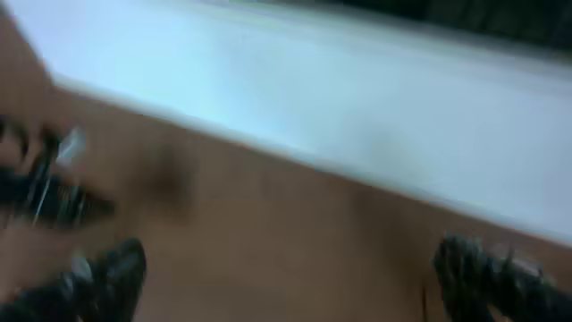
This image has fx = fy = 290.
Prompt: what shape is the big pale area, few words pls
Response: long slanted band

Prompt: does the spot at <382, 258> sit further than 1.4 metres away from the lens
(yes/no)
Response: no

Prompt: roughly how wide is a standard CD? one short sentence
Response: A standard CD is 12 cm across.

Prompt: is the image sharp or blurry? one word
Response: Blurry

Prompt: How long would a straight line from the spot at <324, 231> to the spot at <112, 131> be?
Response: about 0.663 metres

Prompt: Could you tell me how far apart the white strip seen at <340, 98> and the spot at <533, 123> really are?
Response: about 0.358 metres

Prompt: How far is the white strip seen at <340, 98> from me, looking through this camera?
Response: about 0.634 metres

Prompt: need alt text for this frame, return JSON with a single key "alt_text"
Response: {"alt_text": "Blurry close view of a brown surface beside a broad pale band, with dark objects at the left edge and bottom corners"}

